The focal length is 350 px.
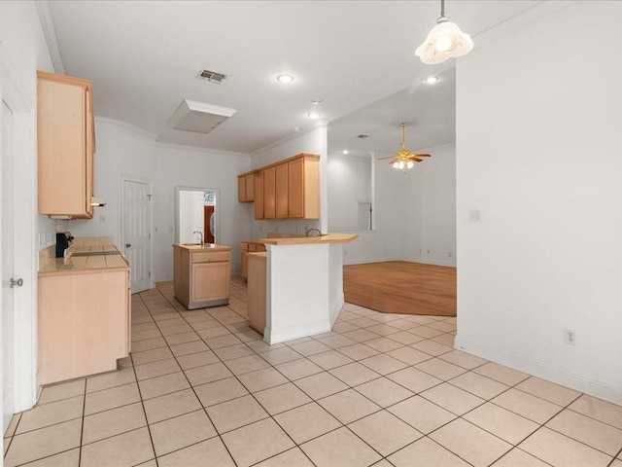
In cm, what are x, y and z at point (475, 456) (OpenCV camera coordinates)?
(87, 118, 183)

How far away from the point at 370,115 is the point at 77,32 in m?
4.25

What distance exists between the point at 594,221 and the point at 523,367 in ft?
4.16

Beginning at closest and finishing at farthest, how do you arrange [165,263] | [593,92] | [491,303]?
[593,92] < [491,303] < [165,263]

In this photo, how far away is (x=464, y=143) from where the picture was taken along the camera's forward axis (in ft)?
10.6

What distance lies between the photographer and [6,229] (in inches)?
84.5

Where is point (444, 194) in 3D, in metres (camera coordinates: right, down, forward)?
(3.44, -1.01, 8.92)

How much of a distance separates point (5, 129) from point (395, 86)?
148 inches

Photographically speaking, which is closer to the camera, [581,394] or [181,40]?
[581,394]

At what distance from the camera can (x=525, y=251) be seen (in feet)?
9.28

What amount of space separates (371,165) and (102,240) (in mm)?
6912

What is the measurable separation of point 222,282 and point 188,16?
3345mm

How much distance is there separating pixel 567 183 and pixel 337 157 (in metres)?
7.27

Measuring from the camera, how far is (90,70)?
12.4ft

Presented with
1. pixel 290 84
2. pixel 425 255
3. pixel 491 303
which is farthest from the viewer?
pixel 425 255

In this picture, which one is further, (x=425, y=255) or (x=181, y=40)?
(x=425, y=255)

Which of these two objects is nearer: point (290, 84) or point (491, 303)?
point (491, 303)

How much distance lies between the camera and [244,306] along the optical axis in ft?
16.5

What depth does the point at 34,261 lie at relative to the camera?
2.38 m

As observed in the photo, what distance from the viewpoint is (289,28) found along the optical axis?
3027 mm

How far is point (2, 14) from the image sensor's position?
5.66 ft

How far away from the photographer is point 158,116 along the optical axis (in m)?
5.35

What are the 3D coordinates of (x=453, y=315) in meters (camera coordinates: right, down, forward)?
(1.86, 1.07, 4.51)
